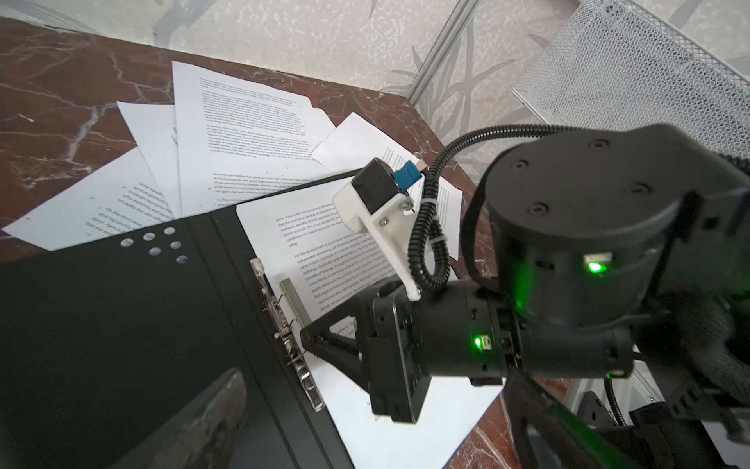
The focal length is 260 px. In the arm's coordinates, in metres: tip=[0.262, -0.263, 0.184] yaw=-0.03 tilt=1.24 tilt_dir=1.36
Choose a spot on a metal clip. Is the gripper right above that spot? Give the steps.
Metal clip: pixel (285, 336)
Spot straight below the gripper: (269, 441)
Error right in the picture ≈ -0.007 m (measured in the arm's xy plane; from this camera angle, the point appears right of the landing spot)
Error up in the picture ≈ 0.072 m
Picture right, in the arm's axes = (cos(yaw), sin(yaw)) = (cos(-0.03), sin(-0.03)) = (1.000, -0.030)
Picture up, in the arm's axes = (-sin(yaw), cos(yaw)) = (0.030, 1.000)
Move = error right × picture right + error up × picture up = -0.007 × (1.000, -0.030) + 0.072 × (0.030, 1.000) = (-0.005, 0.072) m
Goal = tip + move = (0.262, -0.263) + (-0.005, 0.072) = (0.257, -0.191) m
Distance to move = √((-0.005)² + 0.072²) = 0.072 m
Lined up (within 0.02 m)? 0.072 ≥ 0.02, so no
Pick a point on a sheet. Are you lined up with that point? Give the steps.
Sheet: pixel (113, 202)
Spot straight below the gripper: (269, 441)
Error right in the picture ≈ -0.185 m
Error up in the picture ≈ 0.163 m
Picture right, in the arm's axes = (cos(yaw), sin(yaw)) = (cos(-0.03), sin(-0.03)) = (1.000, -0.030)
Picture up, in the arm's axes = (-sin(yaw), cos(yaw)) = (0.030, 1.000)
Move = error right × picture right + error up × picture up = -0.185 × (1.000, -0.030) + 0.163 × (0.030, 1.000) = (-0.180, 0.169) m
Goal = tip + move = (0.262, -0.263) + (-0.180, 0.169) = (0.082, -0.094) m
Distance to move = √((-0.180)² + 0.169²) = 0.247 m
Lined up (within 0.02 m)? 0.247 ≥ 0.02, so no
